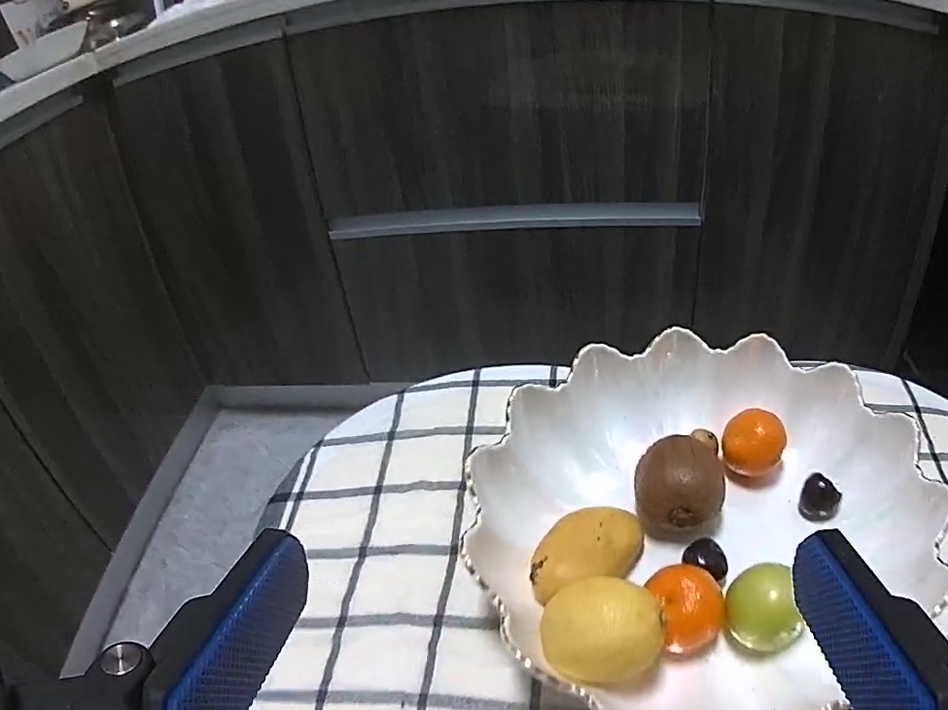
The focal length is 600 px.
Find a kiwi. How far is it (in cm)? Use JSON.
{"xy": [679, 478], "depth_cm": 33.7}
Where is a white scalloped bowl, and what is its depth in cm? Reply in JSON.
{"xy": [576, 439], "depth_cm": 40.1}
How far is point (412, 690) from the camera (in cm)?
29.3
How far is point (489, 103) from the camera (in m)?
0.772
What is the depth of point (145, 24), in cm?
93.0
